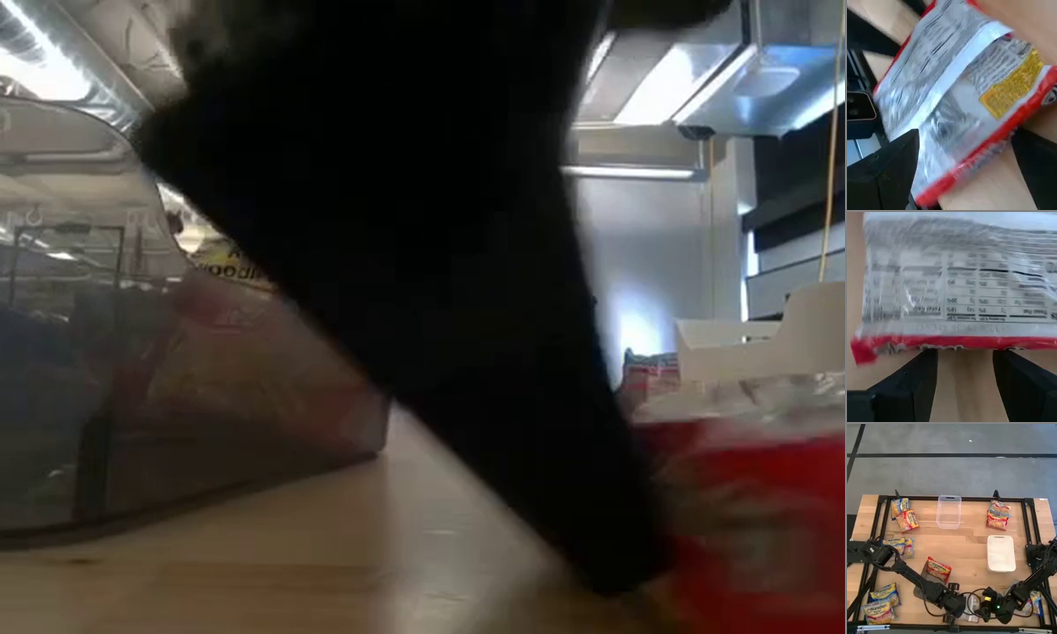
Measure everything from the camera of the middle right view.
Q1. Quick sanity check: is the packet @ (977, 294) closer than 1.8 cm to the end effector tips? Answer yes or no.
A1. no

